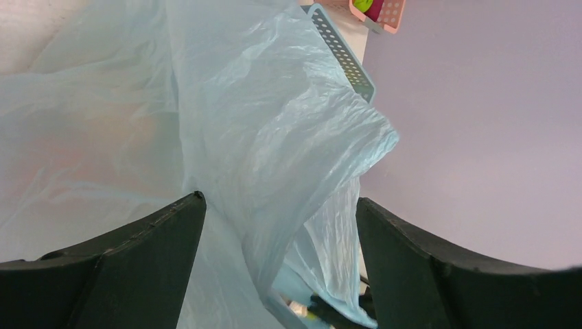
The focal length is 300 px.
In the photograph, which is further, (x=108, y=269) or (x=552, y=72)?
(x=552, y=72)

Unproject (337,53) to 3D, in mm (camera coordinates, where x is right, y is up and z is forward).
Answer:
(90, 213, 551)

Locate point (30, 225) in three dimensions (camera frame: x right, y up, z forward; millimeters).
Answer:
(-282, -63, 319)

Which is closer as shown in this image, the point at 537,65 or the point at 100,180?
the point at 100,180

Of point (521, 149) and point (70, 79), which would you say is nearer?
point (70, 79)

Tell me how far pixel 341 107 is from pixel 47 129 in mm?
300

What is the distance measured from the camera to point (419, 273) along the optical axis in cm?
7.6

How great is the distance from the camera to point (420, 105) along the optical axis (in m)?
0.711

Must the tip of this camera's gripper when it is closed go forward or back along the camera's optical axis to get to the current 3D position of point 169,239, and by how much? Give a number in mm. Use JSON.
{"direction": "back", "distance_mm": 41}

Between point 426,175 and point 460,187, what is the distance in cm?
8.0

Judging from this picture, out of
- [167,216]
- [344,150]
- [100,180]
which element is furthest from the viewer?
[100,180]

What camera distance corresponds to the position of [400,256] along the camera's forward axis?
0.295 ft

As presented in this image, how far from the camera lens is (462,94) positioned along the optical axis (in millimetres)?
646

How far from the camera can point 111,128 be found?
341 mm

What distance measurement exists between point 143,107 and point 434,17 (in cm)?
63.3

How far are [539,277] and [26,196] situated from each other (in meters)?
0.410

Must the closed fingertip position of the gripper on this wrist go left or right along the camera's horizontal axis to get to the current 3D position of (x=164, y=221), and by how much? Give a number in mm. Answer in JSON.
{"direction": "left", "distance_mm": 39}

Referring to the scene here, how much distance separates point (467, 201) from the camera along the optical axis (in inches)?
26.99

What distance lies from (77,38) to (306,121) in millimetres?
267

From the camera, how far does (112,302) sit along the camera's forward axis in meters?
0.075

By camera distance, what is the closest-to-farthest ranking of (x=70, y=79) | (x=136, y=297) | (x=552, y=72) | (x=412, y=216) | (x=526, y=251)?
(x=136, y=297) → (x=70, y=79) → (x=552, y=72) → (x=526, y=251) → (x=412, y=216)

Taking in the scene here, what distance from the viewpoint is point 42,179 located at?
12.35 inches

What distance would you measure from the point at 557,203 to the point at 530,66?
273mm

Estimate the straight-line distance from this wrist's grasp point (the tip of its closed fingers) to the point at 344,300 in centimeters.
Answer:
10.4

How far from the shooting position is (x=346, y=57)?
0.553 m

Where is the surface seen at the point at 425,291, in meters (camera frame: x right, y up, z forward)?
(0.034, -0.031, 0.073)

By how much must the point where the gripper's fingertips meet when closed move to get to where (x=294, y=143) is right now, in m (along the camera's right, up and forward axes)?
(0.009, 0.033, 0.041)
